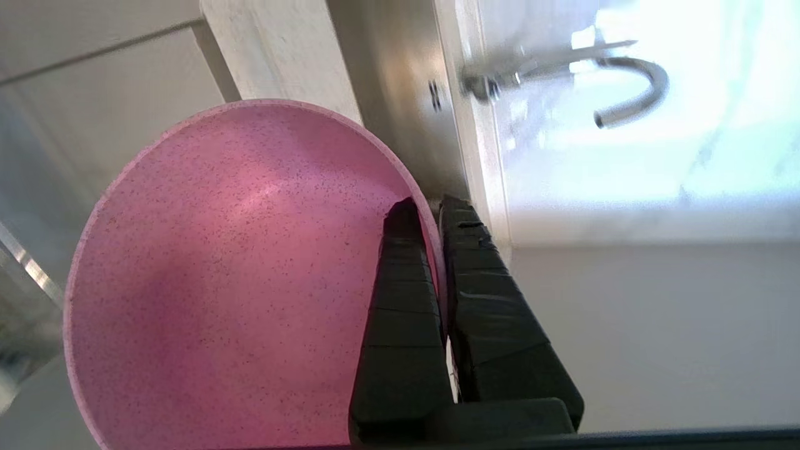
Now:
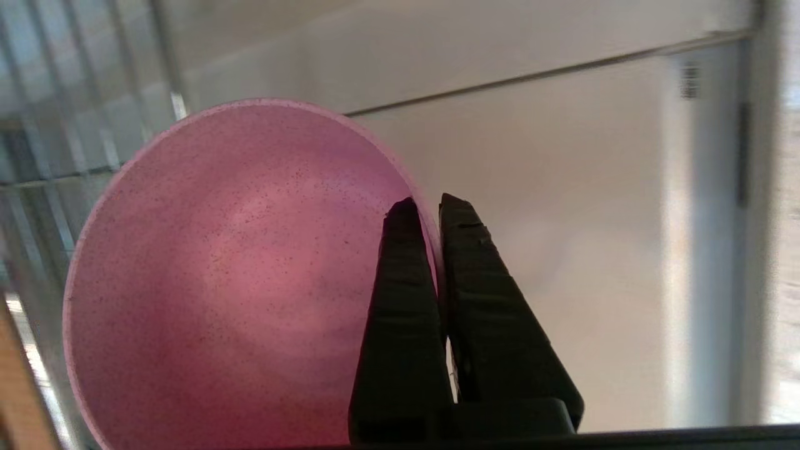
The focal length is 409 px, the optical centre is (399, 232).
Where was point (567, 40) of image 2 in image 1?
[140, 38]
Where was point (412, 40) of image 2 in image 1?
[62, 37]
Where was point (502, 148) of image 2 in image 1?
[144, 103]
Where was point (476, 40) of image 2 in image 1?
[96, 37]
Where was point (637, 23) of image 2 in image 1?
[165, 28]
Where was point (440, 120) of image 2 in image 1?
[105, 88]
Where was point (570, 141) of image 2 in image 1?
[172, 96]
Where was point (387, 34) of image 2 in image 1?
[44, 32]
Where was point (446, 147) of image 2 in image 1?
[117, 104]
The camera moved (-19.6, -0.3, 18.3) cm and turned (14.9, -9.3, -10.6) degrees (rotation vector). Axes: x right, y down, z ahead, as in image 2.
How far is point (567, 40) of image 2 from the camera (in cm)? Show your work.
Same point in image 1: (140, 38)
Lens distortion: small
With the camera's turn undone = (140, 38) rotated by (-14.9, 9.3, 10.6) degrees = (266, 134)
Disparity in x = 266 - 567 = -301 px
Pixels from centre = 266 - 399 = -133 px
Depth = (focal length * move right - pixels from centre * move ahead) / disparity = (409 * (-19.6) - (-133) * 18.3) / (-301) = (-8016.4 - (-2433.9)) / (-301) = -5582.5 / (-301) = 18.5 cm
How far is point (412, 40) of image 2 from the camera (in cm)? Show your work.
Same point in image 1: (62, 37)
Lens distortion: small
With the camera's turn undone = (62, 37) rotated by (-14.9, 9.3, 10.6) degrees = (208, 126)
Disparity in x = 208 - 412 = -204 px
Pixels from centre = 208 - 399 = -191 px
Depth = (focal length * move right - pixels from centre * move ahead) / disparity = (409 * (-19.6) - (-191) * 18.3) / (-204) = (-8016.4 - (-3495.3)) / (-204) = -4521.1 / (-204) = 22.2 cm
